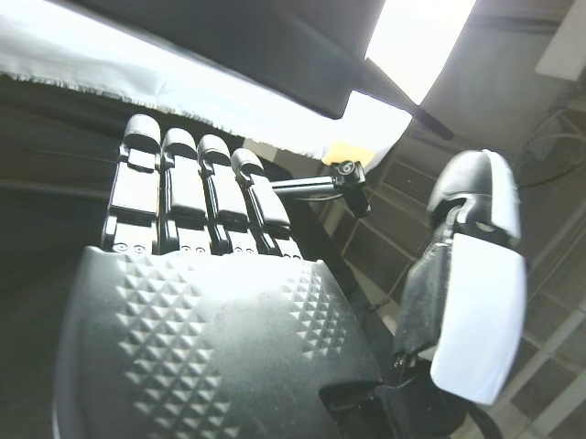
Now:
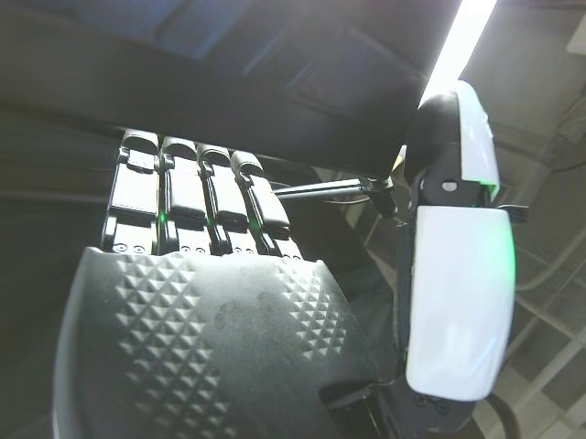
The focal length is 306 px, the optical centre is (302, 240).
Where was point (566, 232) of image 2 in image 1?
[533, 245]
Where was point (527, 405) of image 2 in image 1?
[497, 415]
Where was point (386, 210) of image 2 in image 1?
[359, 209]
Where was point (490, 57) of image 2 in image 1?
[464, 74]
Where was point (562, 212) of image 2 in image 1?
[530, 226]
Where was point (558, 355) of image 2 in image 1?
[526, 365]
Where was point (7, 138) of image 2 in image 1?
out of view
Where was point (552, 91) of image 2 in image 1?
[521, 110]
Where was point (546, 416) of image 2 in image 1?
[515, 426]
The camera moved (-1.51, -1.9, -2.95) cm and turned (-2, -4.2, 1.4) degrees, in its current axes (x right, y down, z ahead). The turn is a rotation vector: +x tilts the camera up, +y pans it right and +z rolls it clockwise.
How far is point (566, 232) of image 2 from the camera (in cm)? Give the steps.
Same point in image 1: (533, 245)
Lens distortion: too large to triangulate
Estimated depth: about 168.5 cm
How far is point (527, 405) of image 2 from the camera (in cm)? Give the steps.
Same point in image 1: (497, 415)
Lens distortion: too large to triangulate
Estimated depth: about 191.7 cm
